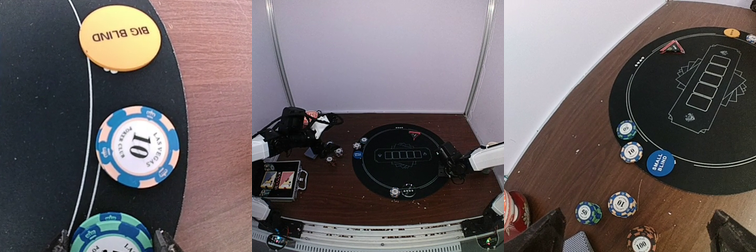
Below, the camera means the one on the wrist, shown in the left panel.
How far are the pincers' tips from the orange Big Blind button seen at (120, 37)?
Around 11.1 centimetres to the orange Big Blind button seen at (120, 37).
